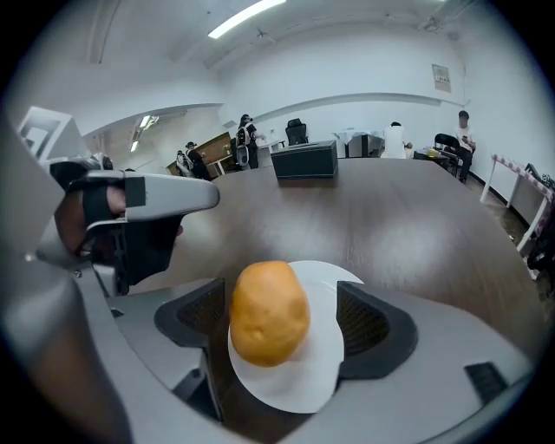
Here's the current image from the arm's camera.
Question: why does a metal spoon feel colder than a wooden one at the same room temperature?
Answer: metal conducts heat away from your hand faster than wood does.

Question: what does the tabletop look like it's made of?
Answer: it seems to be made of dark wood or something with a wood-look finish.

Question: From where this photo was taken, how far away is point (x=297, y=191)? Reply in plain English.
Answer: The scene depth at point (x=297, y=191) is 38.4 centimeters.

Question: Guess how far the black tissue box at pixel (x=306, y=159) is from the lens. Reply in plain English.
Answer: Measured from the camera, the black tissue box at pixel (x=306, y=159) is 40.5 centimeters away.

Question: how far past point (x=307, y=238) is point (x=342, y=118), depth-wise
Reply in plain English.
Answer: Subtracting the depth of point (x=307, y=238) from that of point (x=342, y=118) gives 230.2 centimeters.

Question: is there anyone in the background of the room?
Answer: yes, a few people

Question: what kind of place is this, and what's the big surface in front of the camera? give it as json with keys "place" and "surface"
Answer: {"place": "large indoor room", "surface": "dark brown table"}

Question: Could you estimate how far point (x=245, y=98) is from the camera? Reply in plain English.
Answer: The camera is separated from point (x=245, y=98) by 293.6 centimeters.

